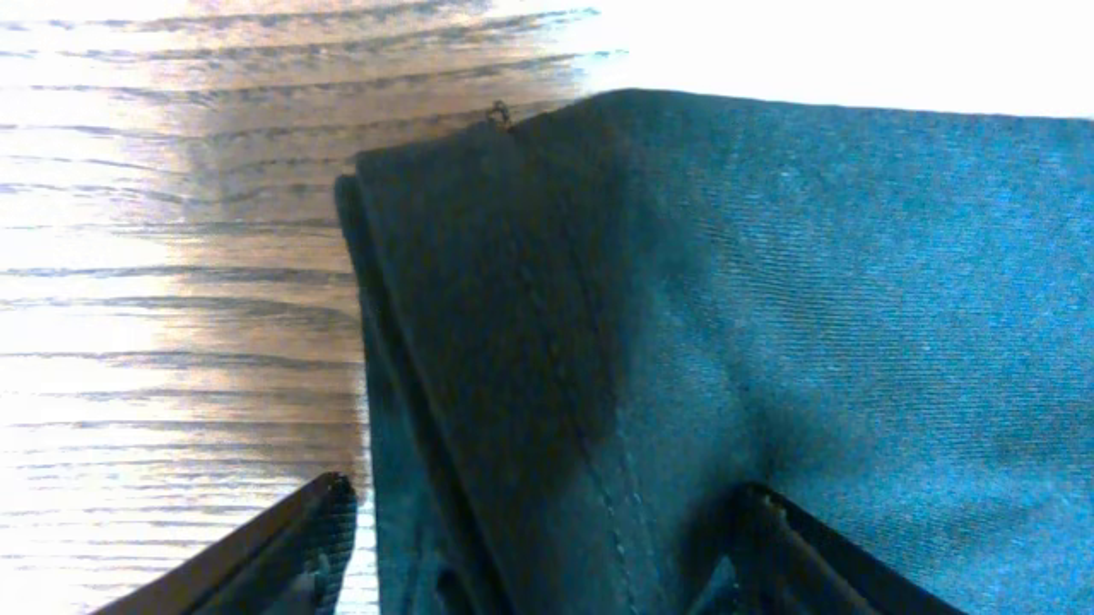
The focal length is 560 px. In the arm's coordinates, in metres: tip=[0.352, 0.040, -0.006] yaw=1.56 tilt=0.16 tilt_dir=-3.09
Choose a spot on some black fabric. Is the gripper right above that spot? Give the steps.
Black fabric: pixel (711, 292)
Spot straight below the gripper: (543, 504)
Error right in the image ≈ 0.025 m
Error up in the image ≈ 0.038 m
Image right, in the arm's axes = (cos(yaw), sin(yaw)) = (cos(1.56), sin(1.56)) = (0.011, 1.000)
Image up, in the arm's axes = (-sin(yaw), cos(yaw)) = (-1.000, 0.011)
Move = error right · image right + error up · image up = 0.025 · (0.011, 1.000) + 0.038 · (-1.000, 0.011) = (-0.038, 0.025) m
Target = tip + move = (0.352, 0.040) + (-0.038, 0.025) = (0.314, 0.065) m
Distance to move = √((-0.038)² + 0.025²) = 0.045 m
Lined up (within 0.02 m)? 0.045 ≥ 0.02, so no
